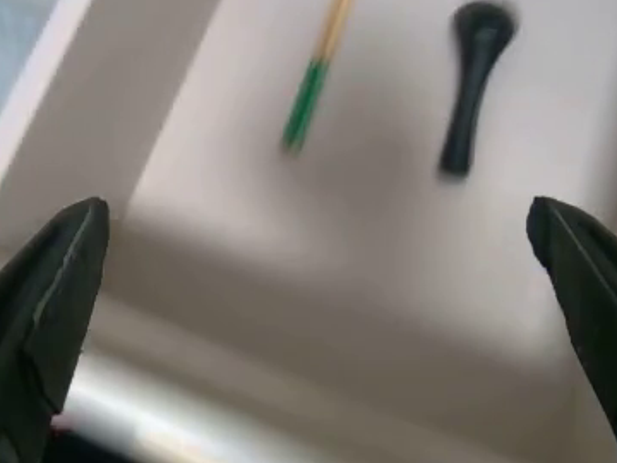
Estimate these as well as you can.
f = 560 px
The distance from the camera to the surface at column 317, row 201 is 0.40 m.
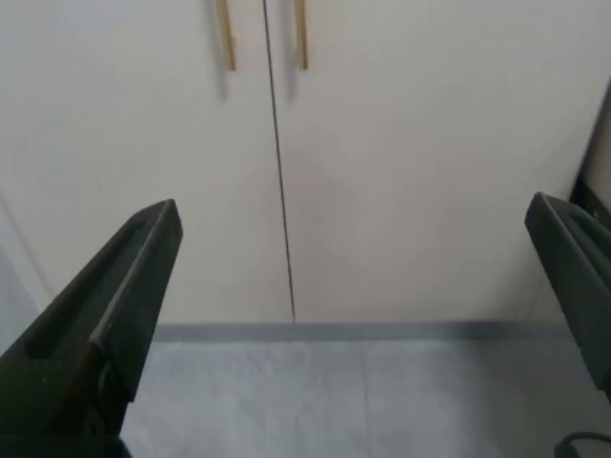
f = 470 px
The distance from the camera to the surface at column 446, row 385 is 0.79 m.
